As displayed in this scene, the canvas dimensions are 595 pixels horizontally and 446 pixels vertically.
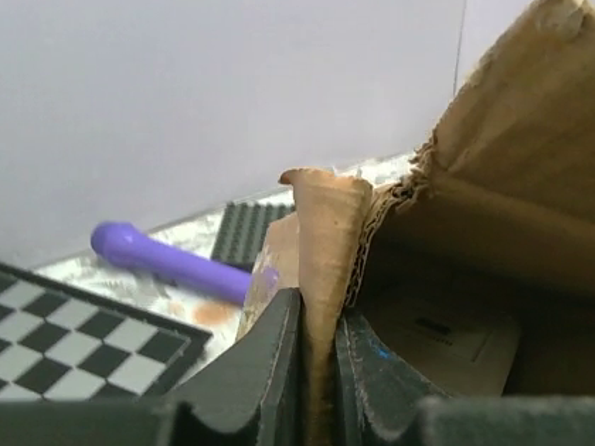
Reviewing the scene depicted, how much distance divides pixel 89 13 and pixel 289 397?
0.592 m

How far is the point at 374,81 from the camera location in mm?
842

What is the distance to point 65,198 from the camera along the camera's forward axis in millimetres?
662

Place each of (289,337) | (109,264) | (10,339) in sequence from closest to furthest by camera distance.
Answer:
(289,337) → (10,339) → (109,264)

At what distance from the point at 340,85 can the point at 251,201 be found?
213mm

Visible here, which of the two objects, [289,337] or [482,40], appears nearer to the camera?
[289,337]

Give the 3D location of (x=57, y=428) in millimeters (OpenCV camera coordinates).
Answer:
(-14, 12, 33)

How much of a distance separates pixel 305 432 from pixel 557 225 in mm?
76

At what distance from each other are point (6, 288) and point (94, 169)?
0.167m

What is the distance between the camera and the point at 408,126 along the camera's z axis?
3.025 ft

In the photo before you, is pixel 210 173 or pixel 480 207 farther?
pixel 210 173

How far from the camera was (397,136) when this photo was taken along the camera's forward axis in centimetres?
92.0

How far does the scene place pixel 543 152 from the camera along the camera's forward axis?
10.6cm

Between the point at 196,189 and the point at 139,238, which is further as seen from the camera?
the point at 196,189

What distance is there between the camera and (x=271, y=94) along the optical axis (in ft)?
2.475

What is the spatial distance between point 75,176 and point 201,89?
182mm

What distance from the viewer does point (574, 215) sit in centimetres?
12.4

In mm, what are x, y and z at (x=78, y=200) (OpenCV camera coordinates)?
(-259, -27, 671)

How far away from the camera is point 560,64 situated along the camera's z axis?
0.088 meters

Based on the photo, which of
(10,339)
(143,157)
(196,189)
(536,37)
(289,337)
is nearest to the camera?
(536,37)

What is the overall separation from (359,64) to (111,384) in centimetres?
56.0

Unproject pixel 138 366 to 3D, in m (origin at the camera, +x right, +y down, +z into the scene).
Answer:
(-0.138, 0.124, 0.483)

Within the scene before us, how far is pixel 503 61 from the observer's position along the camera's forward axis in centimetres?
9.3
